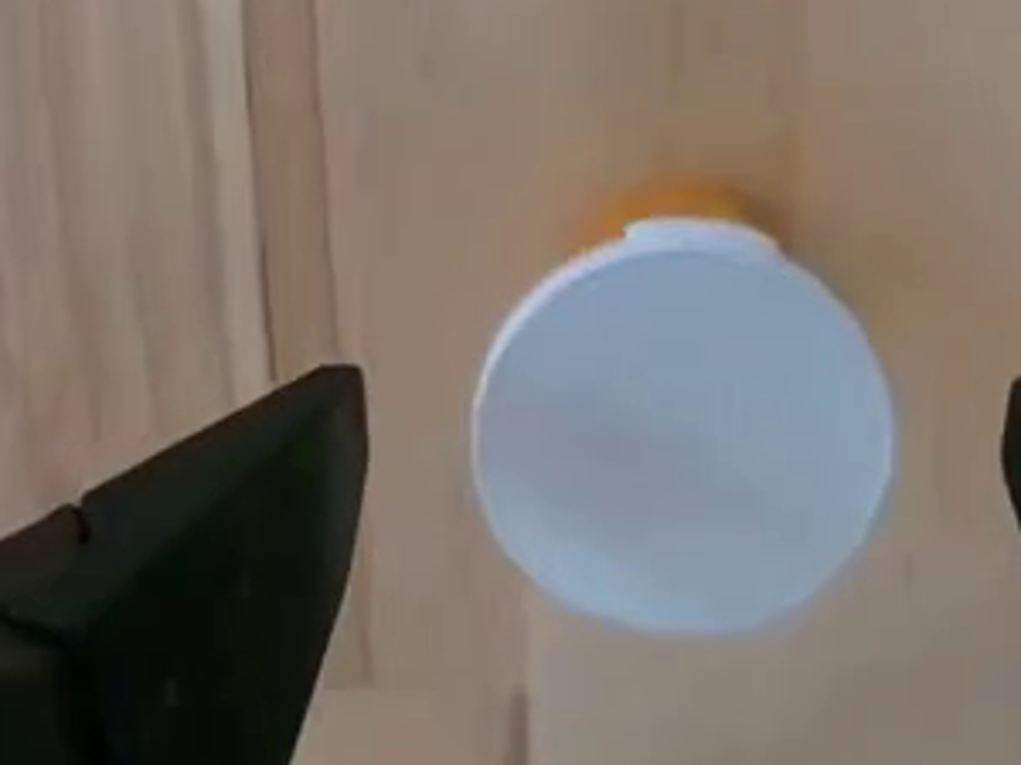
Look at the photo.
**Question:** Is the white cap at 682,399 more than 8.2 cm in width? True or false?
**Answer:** false

